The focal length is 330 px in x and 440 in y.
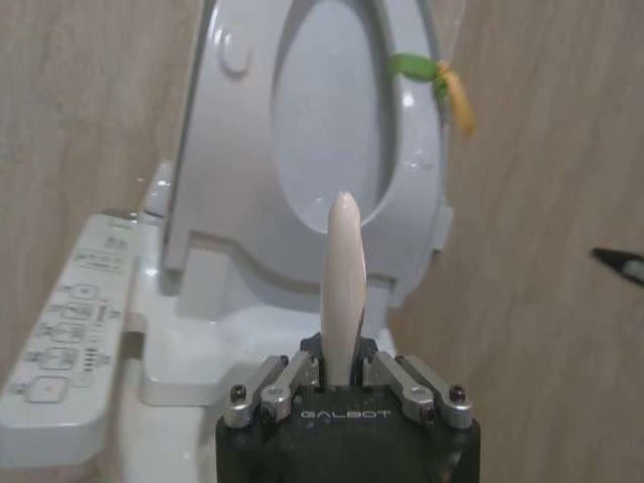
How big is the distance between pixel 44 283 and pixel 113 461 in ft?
1.595

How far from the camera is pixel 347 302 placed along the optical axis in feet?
0.527

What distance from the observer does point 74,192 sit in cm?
62.9

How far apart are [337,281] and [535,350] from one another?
64.2cm

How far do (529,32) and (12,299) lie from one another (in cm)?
114.4

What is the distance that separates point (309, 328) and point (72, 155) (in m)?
0.520

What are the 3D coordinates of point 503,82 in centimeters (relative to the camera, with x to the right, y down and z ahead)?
(41.1, -28.8, 75.0)

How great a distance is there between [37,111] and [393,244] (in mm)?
653

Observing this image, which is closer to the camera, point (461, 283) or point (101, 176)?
point (101, 176)

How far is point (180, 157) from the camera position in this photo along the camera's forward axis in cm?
35.3

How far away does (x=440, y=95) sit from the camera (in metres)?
0.508

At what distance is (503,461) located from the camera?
2.202 ft

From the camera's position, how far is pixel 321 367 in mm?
168

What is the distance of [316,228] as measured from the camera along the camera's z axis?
43.8cm

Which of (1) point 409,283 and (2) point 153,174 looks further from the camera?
(2) point 153,174

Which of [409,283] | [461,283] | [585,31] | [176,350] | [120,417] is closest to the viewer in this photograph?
[120,417]

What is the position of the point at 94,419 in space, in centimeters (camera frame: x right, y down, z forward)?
(-16.8, 9.3, 23.6)

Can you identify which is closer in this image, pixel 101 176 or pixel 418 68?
pixel 418 68

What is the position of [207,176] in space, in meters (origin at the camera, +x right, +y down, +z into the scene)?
(-0.133, -0.060, 0.368)

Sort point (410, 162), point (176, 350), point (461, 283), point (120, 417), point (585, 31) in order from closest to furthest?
point (120, 417) < point (176, 350) < point (410, 162) < point (585, 31) < point (461, 283)

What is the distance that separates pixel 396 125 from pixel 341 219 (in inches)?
14.15

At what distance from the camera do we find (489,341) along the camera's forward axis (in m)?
0.722

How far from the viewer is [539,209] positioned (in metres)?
0.661
